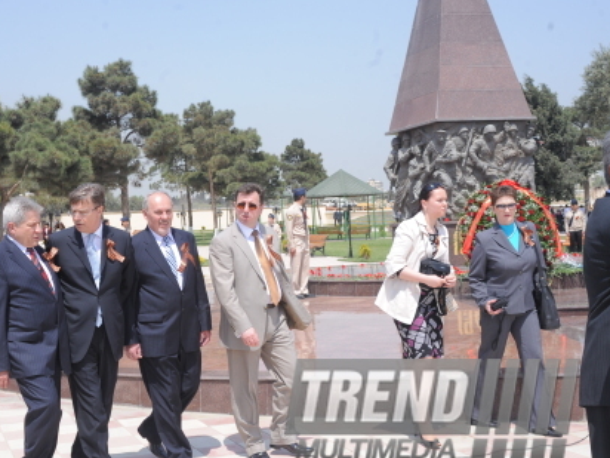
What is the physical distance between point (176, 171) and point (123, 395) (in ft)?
136

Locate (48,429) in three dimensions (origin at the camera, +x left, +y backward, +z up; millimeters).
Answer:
(1330, -4051, -1037)

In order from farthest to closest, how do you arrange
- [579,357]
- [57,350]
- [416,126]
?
[416,126]
[579,357]
[57,350]

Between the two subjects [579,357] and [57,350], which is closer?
[57,350]

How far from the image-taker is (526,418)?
218 inches

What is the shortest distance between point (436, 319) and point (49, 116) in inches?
1595

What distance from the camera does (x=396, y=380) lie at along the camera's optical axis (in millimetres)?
6118

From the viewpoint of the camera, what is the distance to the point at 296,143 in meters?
63.8

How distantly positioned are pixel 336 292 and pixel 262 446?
27.5 feet

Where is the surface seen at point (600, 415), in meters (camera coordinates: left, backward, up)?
(-1.03, -2.90, -0.65)

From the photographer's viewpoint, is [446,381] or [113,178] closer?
[446,381]

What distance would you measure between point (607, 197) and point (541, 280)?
2.46 meters

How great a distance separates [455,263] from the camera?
14473mm

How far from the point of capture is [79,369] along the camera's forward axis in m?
4.37

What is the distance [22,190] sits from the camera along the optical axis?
30.9 metres

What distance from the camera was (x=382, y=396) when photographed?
6.00m

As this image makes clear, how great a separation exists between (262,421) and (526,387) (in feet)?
6.17

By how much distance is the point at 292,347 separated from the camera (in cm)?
505

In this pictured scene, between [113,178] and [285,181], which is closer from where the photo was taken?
[113,178]

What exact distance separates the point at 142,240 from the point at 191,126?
4591 centimetres

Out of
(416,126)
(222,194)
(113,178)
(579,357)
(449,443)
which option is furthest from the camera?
(222,194)

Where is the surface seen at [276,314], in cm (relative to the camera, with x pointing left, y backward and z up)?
(18, -499, -53)

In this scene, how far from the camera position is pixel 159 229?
476 cm
